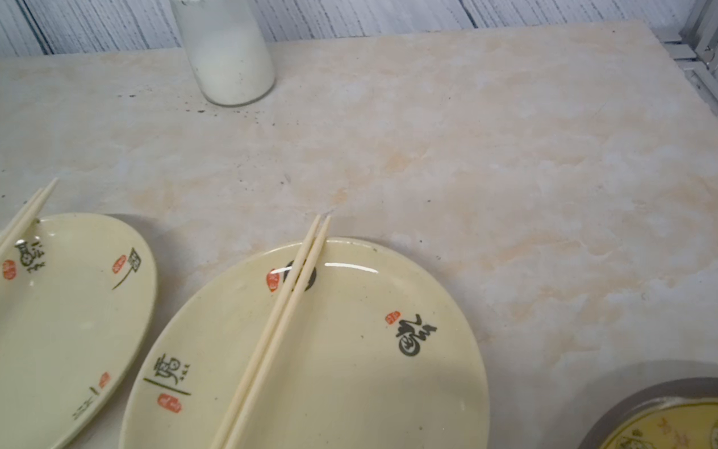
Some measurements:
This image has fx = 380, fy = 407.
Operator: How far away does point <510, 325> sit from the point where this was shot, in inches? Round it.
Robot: Approximately 7 inches.
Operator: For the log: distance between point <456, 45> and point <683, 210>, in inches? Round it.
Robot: Approximately 9 inches.
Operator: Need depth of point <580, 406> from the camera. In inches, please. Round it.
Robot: Approximately 6 inches.
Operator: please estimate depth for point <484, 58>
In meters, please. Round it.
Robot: Approximately 0.34 meters.
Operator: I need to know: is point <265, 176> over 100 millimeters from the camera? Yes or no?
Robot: Yes.
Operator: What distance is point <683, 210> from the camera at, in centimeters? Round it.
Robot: Approximately 22 centimeters.
